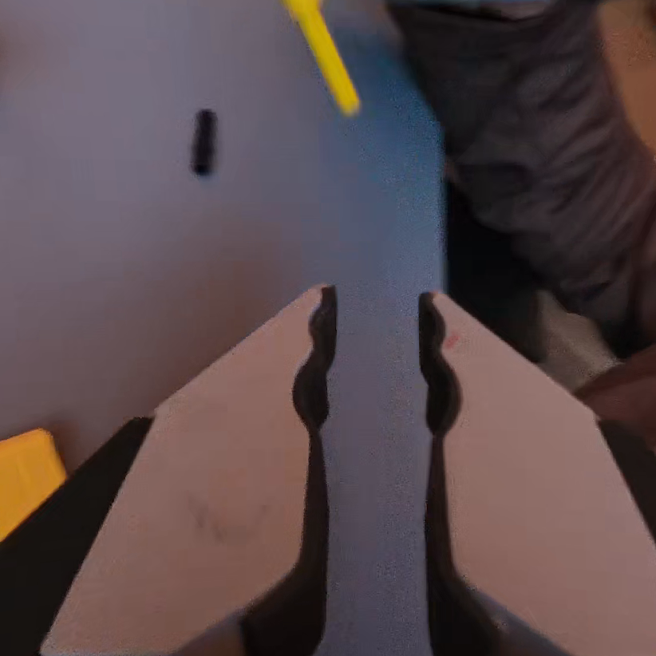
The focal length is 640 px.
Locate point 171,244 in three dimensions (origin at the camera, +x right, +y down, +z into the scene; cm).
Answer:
(-4.3, -2.3, 19.1)

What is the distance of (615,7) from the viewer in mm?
4675

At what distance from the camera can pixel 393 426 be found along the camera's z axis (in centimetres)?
23.5

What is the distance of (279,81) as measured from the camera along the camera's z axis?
253 mm

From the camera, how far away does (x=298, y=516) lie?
0.258 ft

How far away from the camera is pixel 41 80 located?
178 millimetres

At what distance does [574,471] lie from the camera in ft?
0.270

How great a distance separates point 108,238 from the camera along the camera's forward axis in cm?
17.6

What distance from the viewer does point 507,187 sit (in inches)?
14.51

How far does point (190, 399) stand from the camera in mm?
100

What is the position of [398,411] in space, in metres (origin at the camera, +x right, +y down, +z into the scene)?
(0.029, 0.032, 0.240)
